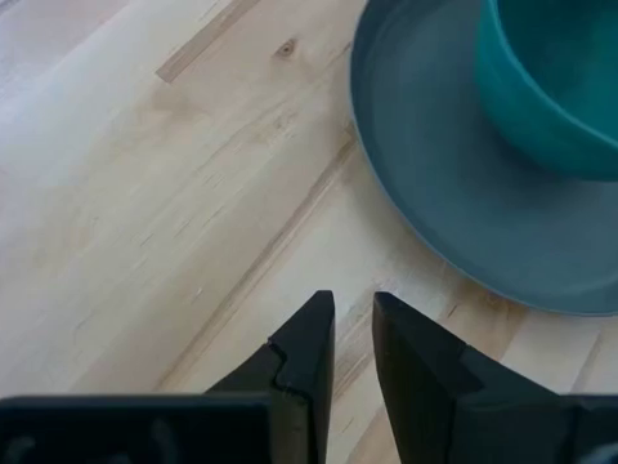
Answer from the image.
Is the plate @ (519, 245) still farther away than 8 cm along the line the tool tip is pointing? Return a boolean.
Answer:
True
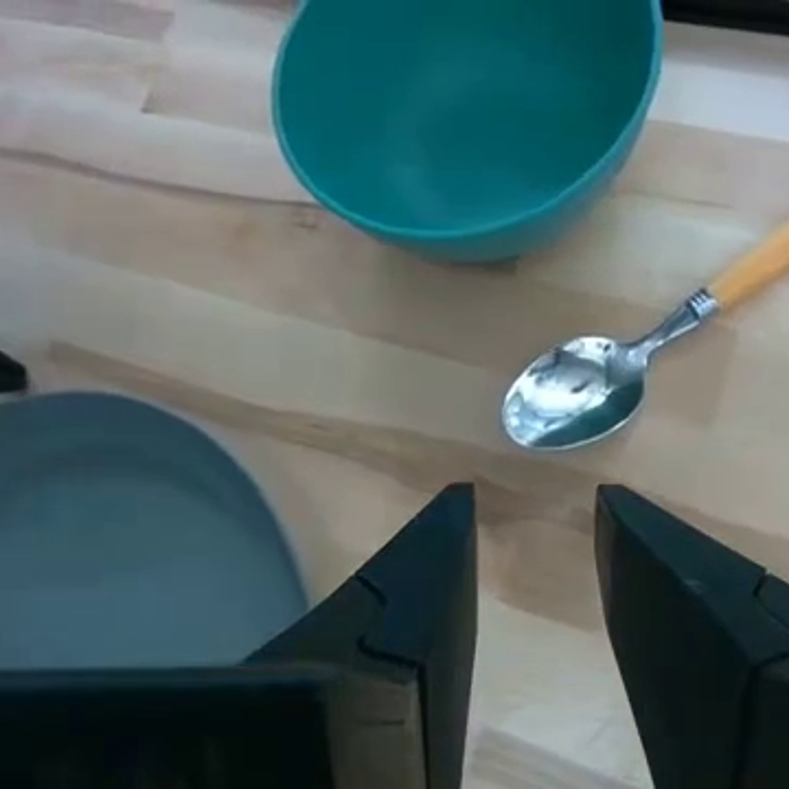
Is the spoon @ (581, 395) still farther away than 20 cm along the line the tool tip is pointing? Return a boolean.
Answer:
False
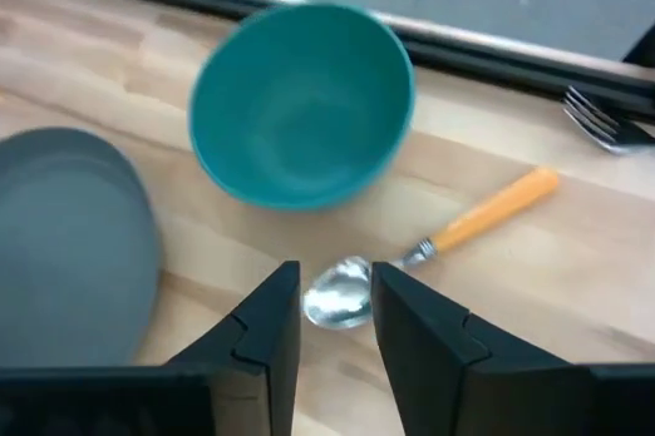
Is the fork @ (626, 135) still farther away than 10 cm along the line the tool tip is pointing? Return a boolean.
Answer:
True
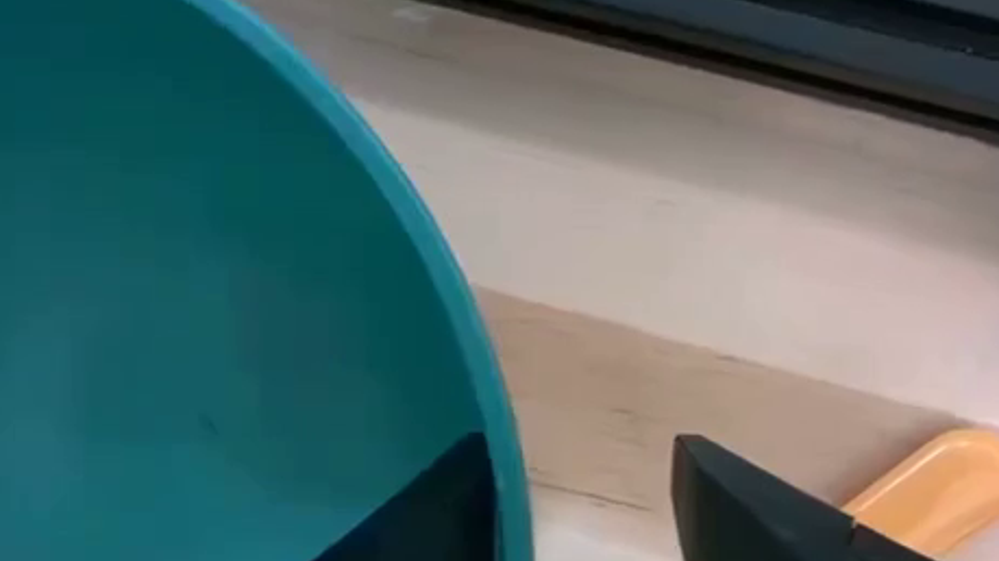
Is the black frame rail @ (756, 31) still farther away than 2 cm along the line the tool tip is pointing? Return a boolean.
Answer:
True
